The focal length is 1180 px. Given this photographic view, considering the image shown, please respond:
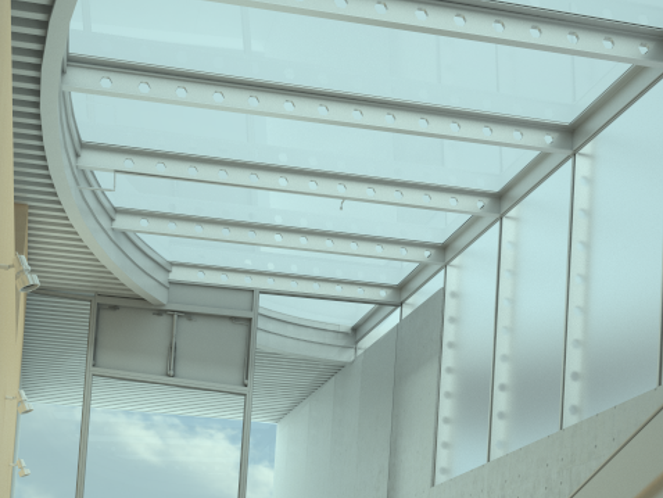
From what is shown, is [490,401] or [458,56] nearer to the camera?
[458,56]

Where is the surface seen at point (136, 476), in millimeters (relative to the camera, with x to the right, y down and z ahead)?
(-2412, 2725, 14447)

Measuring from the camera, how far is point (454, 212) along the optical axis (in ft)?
44.4

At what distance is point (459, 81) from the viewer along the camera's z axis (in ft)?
34.9

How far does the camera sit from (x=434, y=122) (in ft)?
36.4

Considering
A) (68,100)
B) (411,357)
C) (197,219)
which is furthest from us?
(411,357)

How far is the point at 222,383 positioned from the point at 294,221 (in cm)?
251

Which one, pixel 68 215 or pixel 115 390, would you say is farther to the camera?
pixel 115 390

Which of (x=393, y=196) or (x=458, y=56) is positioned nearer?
(x=458, y=56)

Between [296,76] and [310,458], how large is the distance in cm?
596

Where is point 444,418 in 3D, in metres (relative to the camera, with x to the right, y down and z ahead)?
(1.30, 1.89, 13.61)

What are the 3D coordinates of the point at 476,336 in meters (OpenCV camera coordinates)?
(1.57, 0.93, 13.05)

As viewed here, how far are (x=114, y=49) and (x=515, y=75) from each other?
324 cm

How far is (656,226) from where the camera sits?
9522 mm

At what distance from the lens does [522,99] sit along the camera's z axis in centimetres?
1092

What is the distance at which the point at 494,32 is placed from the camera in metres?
9.49

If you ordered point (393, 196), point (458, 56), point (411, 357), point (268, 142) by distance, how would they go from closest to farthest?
point (458, 56) → point (268, 142) → point (393, 196) → point (411, 357)

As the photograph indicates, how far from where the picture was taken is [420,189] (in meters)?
12.8

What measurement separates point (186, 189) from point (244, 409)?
3.26 meters

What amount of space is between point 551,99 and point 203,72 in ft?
9.72

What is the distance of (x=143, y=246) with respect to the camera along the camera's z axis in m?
14.6

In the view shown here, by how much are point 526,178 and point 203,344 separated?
16.2 feet

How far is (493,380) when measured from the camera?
12.3 metres
